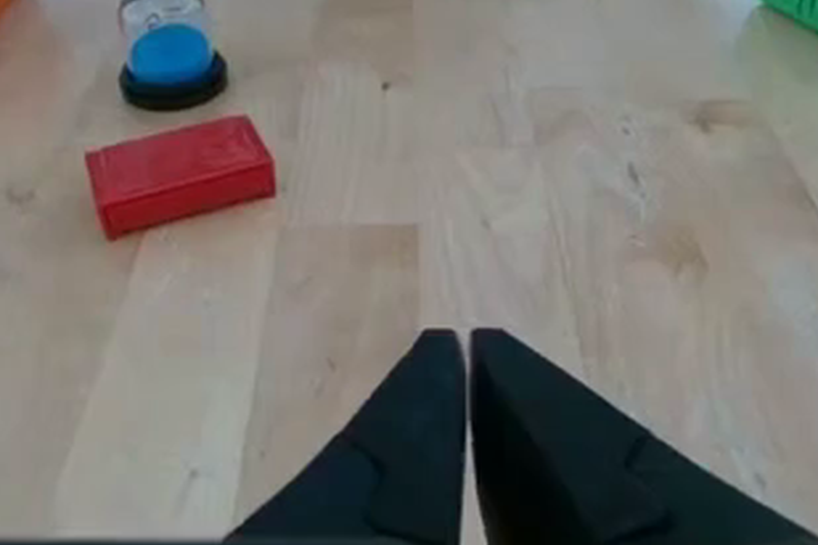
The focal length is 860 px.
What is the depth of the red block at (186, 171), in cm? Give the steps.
True size ~ 6.0 cm
Opposite edges: (93, 196), (265, 151)
Apparent size = sqrt((265 - 93)**2 + (196 - 151)**2) = 178 px
Depth = focal length * true size / apparent size = 860 * 6.0 / 178 = 29.0 cm
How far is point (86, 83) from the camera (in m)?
0.37
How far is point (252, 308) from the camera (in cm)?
26.7
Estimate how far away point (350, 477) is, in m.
0.07
